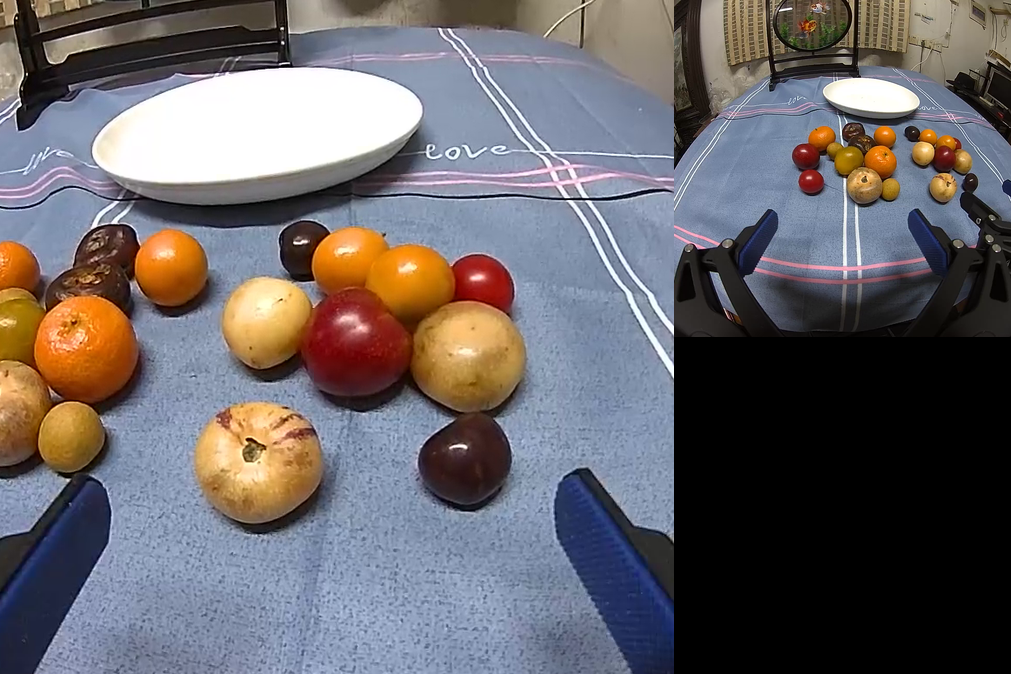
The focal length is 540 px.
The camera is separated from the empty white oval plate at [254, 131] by 424mm.
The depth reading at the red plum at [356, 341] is 193mm.
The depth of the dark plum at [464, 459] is 165mm.
